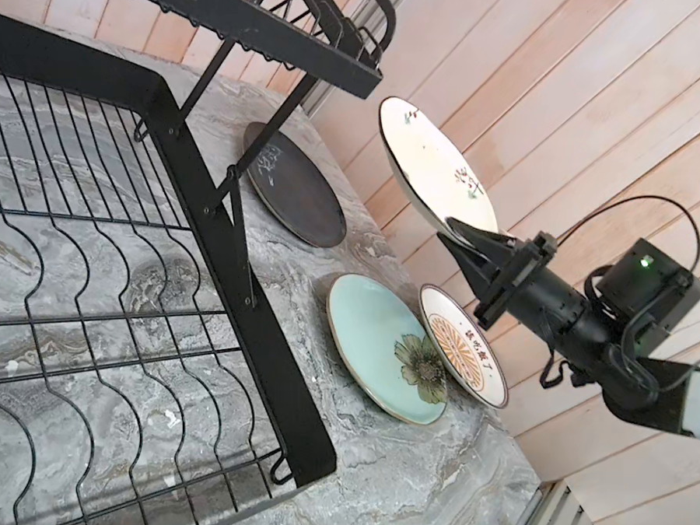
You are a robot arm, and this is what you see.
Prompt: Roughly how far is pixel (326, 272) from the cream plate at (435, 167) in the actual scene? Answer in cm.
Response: 17.6

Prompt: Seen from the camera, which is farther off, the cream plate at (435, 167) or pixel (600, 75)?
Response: pixel (600, 75)

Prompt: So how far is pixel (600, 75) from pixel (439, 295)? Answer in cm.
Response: 34.6

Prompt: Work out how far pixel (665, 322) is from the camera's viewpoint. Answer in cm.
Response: 51.0

